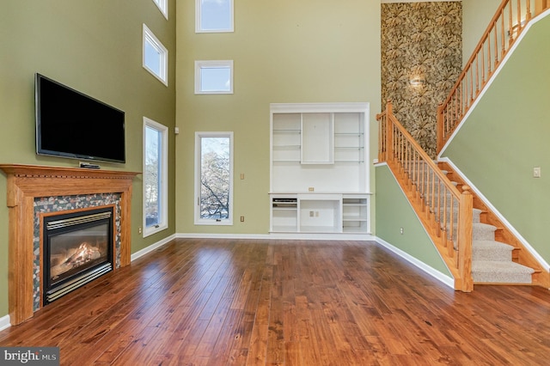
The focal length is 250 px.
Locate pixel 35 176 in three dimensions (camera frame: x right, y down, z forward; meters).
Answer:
(-2.16, -0.06, 2.26)

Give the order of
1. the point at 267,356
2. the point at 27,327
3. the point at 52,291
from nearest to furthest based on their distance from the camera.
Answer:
the point at 267,356, the point at 27,327, the point at 52,291

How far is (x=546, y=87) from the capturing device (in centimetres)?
301

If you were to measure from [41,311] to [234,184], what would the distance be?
357 cm

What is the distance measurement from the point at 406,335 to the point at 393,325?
0.14 m

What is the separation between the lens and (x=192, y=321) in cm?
213

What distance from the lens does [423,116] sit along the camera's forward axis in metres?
6.16

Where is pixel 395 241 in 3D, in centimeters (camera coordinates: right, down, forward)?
(207, 101, 429)

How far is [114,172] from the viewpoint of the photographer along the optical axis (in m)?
3.28

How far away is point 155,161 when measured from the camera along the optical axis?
476 cm

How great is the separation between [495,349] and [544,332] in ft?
2.04

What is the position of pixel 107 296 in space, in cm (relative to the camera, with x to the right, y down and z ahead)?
(-175, 119, 261)

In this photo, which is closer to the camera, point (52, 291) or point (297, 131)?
point (52, 291)

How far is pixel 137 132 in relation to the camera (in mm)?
4039

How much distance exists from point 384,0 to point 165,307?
7839 millimetres

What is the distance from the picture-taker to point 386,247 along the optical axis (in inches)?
181

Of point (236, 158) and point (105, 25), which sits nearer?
point (105, 25)

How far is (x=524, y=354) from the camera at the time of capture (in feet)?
5.72

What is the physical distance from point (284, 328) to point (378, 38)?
5822 millimetres

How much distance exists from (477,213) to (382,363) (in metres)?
3.18

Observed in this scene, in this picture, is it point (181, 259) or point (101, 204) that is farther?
point (181, 259)

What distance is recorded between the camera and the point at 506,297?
8.61ft

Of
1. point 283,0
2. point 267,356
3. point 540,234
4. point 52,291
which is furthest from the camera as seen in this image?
point 283,0
